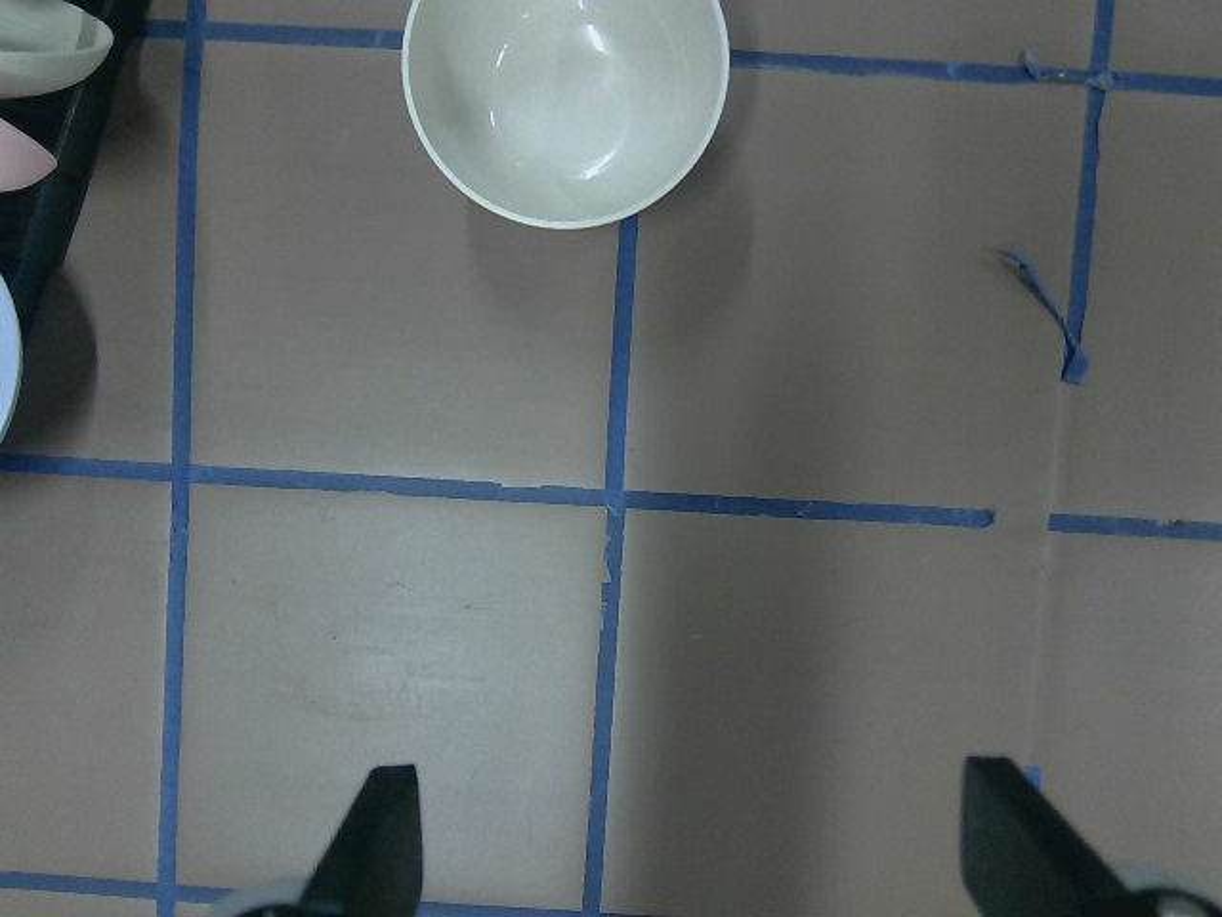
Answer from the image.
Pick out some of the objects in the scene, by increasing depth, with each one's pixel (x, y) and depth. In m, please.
1. white bowl: [10, 333], 0.443 m
2. white bowl: [46, 46], 0.450 m
3. black dish rack: [37, 222], 0.464 m
4. white bowl: [545, 113], 0.467 m

